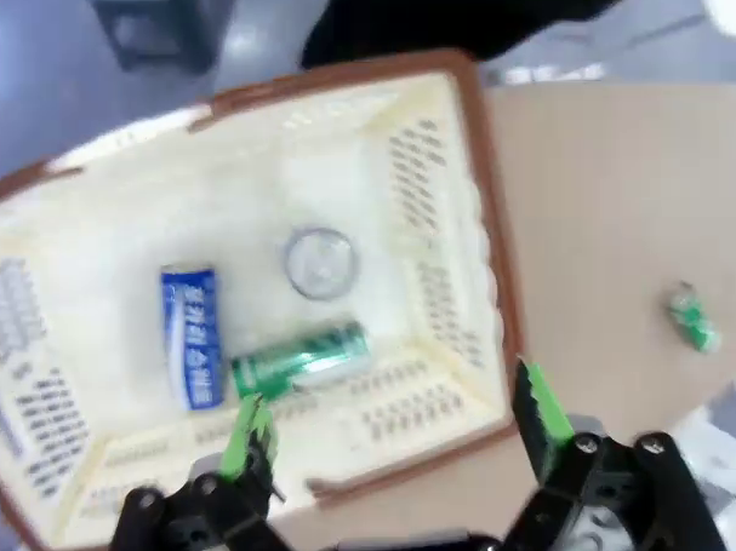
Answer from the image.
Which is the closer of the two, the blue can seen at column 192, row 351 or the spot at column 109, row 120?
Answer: The blue can seen at column 192, row 351
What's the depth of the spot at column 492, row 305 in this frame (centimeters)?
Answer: 26.6cm
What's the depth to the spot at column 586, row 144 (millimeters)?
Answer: 483mm
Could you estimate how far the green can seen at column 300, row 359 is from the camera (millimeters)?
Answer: 395mm
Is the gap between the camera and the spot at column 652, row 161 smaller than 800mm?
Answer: Yes
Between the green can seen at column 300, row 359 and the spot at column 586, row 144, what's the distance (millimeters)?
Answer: 420mm
